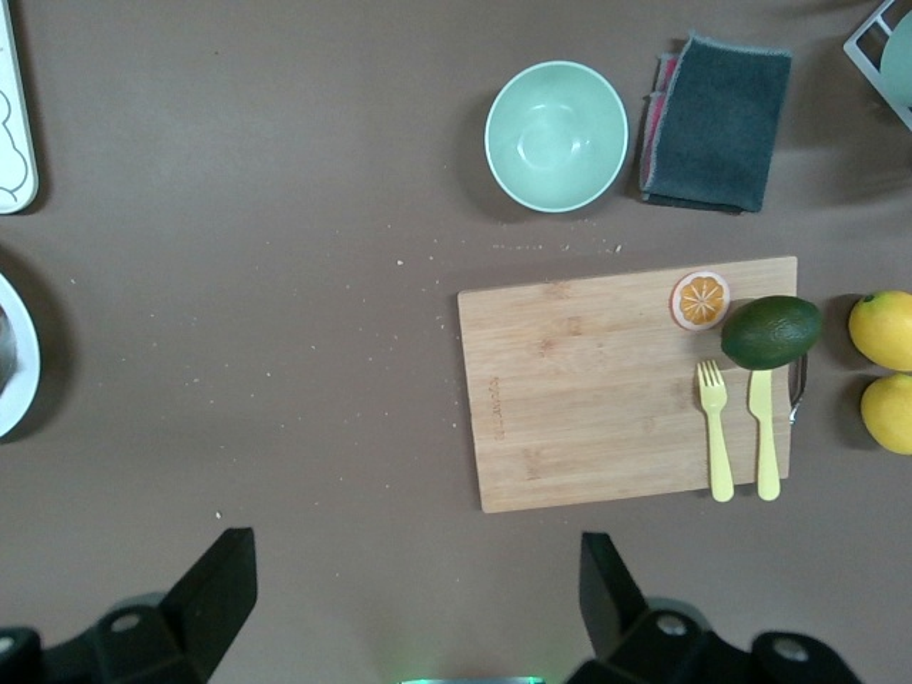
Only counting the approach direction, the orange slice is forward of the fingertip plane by 371 mm.
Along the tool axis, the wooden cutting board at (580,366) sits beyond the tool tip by 383 mm.
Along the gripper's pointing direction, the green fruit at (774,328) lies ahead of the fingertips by 321 mm.
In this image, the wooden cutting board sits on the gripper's right.
